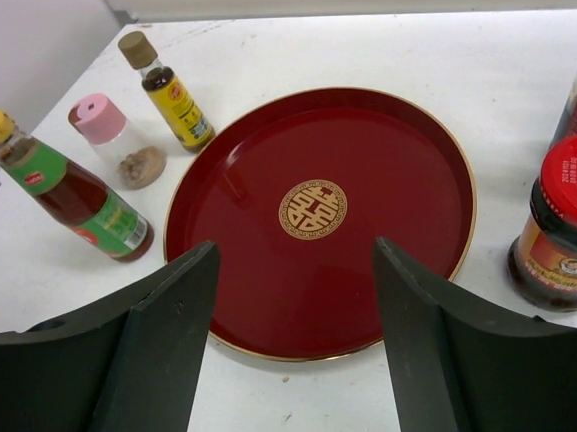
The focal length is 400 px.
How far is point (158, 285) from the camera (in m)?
0.098
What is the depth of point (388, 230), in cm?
36.2
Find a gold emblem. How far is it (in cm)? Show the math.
Pixel: (313, 206)
Edges: (279, 209), (346, 209)
Size in pixels = 346 - 279 = 67 px
Real size ~ 6.9 cm
Depth = focal length * real size / size in pixels = 400 * 6.9 / 67 = 41.2 cm
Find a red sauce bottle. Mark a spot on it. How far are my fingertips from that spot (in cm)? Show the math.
Where the fingertips would meet: pixel (294, 248), depth ~ 14.9 cm
Red sauce bottle: pixel (78, 199), depth ~ 34.2 cm
Ahead = object depth - fingertip depth = 34.2 - 14.9 = 19.3 cm
Right of the fingertips ~ -19.6 cm
Down from the fingertips ~ -1.8 cm
Straight-line distance = sqrt(ahead**2 + right**2 + down**2) = sqrt(19.3**2 + (-19.6)**2 + (-1.8)**2) = 27.6 cm
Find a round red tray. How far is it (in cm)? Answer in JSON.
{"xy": [324, 171], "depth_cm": 42.0}
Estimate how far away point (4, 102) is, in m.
0.634
